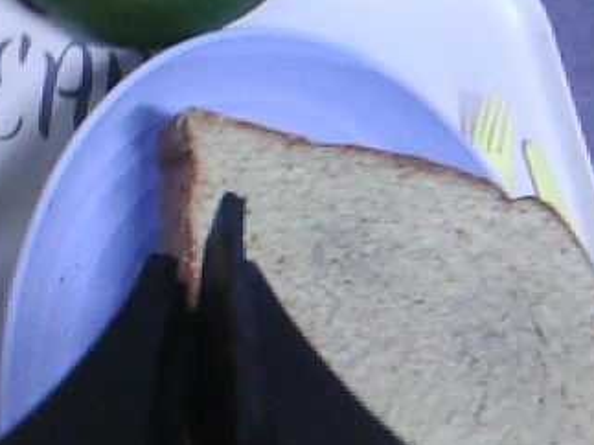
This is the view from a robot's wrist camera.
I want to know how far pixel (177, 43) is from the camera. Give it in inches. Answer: The estimated depth of pixel (177, 43) from the camera is 10.0in.
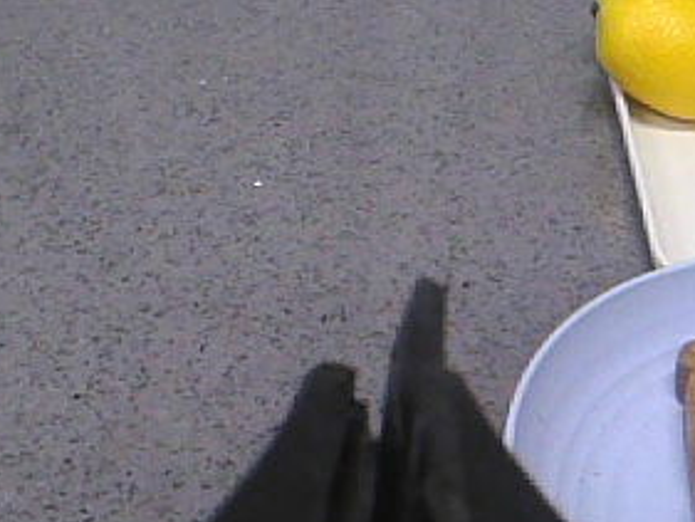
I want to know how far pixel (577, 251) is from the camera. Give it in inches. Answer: The estimated depth of pixel (577, 251) from the camera is 18.8in.
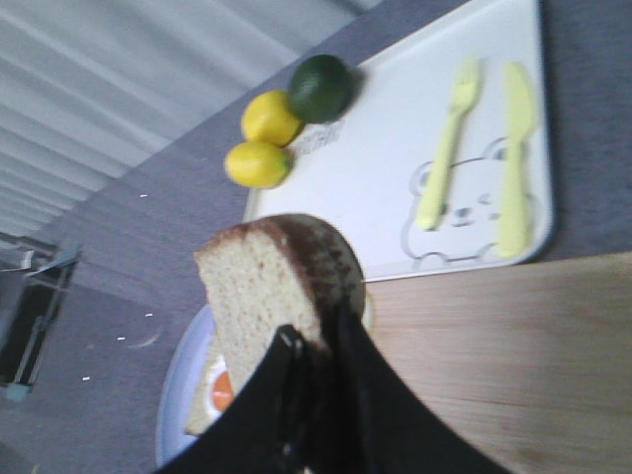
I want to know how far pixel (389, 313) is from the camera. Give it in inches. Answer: The estimated depth of pixel (389, 313) from the camera is 14.8in.
